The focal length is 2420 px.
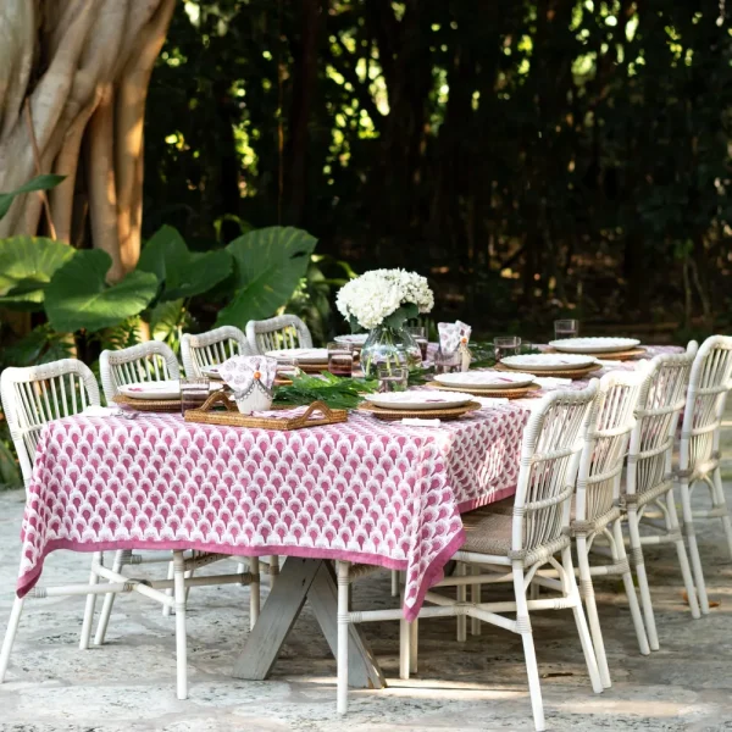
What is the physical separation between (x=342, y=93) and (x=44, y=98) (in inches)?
315

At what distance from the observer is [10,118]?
11819 millimetres

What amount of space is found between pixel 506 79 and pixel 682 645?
12.3m

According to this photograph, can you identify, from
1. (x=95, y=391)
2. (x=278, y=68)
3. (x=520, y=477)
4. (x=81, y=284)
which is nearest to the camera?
(x=520, y=477)

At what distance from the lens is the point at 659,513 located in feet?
33.1

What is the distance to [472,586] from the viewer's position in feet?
23.1

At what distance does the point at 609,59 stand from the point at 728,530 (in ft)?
33.5

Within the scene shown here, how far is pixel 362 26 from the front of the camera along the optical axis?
19.4 meters

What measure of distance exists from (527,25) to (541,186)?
125cm

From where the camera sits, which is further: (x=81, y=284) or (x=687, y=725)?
(x=81, y=284)

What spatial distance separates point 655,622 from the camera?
7.59 m

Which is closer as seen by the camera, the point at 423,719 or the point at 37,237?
the point at 423,719

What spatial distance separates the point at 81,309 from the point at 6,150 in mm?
1092

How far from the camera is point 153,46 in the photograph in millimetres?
12294

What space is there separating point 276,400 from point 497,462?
63 cm

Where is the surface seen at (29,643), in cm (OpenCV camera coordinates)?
(-100, 83, 723)

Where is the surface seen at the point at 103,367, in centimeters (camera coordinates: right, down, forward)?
(-78, 1, 722)

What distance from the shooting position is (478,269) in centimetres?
1904

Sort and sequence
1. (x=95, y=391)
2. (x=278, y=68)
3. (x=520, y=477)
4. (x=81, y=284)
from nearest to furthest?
(x=520, y=477) < (x=95, y=391) < (x=81, y=284) < (x=278, y=68)

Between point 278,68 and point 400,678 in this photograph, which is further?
point 278,68

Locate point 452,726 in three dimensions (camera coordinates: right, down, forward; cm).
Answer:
(21, 89, 599)

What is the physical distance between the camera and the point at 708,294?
18.1 m

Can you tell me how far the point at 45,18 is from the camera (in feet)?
39.2
